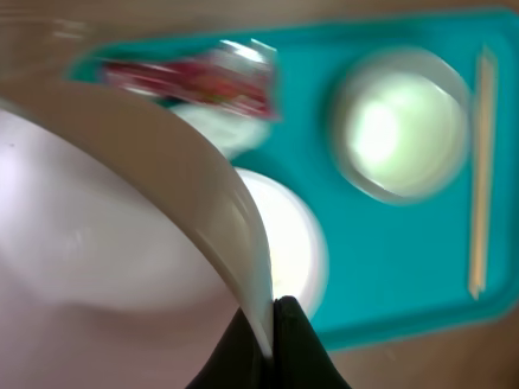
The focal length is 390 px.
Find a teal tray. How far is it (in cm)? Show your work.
Position in the image: (397, 295)
Edges: (302, 26), (332, 347)
Apparent size = sqrt((332 - 302)^2 + (347 - 26)^2) = 322 px
Physical size ≈ 30.5 cm
Depth = focal length * physical size / apparent size = 390 * 30.5 / 322 = 36.9 cm
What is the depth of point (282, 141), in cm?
33.8
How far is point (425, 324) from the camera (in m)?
0.399
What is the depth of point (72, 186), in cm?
12.3
